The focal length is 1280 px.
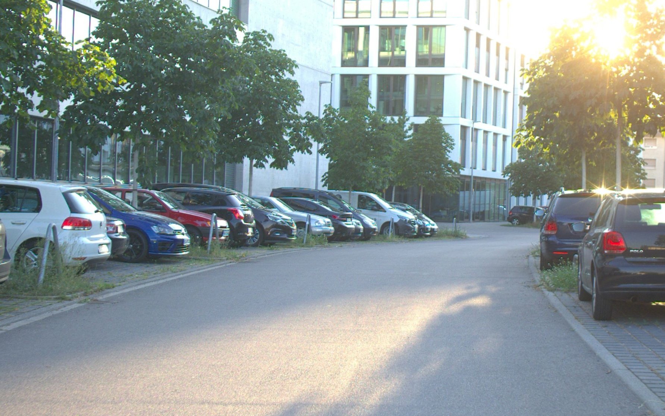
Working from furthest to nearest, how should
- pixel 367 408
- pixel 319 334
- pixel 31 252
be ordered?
1. pixel 31 252
2. pixel 319 334
3. pixel 367 408

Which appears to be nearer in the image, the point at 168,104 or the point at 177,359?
the point at 177,359

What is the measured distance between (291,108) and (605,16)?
18795 mm

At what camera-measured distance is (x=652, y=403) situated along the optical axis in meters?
8.95

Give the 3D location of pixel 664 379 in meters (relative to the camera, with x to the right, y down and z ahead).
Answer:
(2.59, 1.33, 9.97)

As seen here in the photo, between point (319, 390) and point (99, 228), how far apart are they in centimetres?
1022

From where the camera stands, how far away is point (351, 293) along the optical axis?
1776 centimetres

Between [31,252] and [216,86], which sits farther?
[216,86]

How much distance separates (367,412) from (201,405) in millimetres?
1123

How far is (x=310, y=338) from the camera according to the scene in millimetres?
12554

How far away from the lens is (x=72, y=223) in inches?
737

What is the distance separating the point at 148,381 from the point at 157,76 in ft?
55.5

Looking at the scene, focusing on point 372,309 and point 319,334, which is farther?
point 372,309

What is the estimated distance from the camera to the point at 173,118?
27.1m

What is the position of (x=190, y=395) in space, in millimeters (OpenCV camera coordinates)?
(-998, 1315, 9039)

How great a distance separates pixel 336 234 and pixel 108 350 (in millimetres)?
26534

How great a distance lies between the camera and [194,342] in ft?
39.9

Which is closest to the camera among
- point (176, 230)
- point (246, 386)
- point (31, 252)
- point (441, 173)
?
point (246, 386)

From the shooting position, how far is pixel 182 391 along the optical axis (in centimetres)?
931

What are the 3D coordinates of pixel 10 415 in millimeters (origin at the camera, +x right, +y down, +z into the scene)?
(-2060, 1320, 8196)

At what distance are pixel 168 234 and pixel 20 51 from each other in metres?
8.33

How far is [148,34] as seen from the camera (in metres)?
27.1

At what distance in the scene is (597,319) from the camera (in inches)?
564
